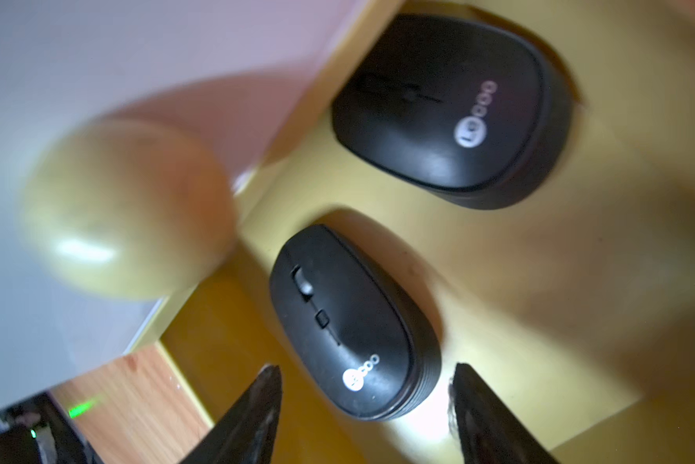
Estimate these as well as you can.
The lateral and vertical move bringing the gripper in line with the olive drawer at pixel column 530, row 265 is 7 cm right and 2 cm up.
Only counting the approach direction, the olive drawer at pixel column 530, row 265 is forward of the fingertip plane by 4 cm.
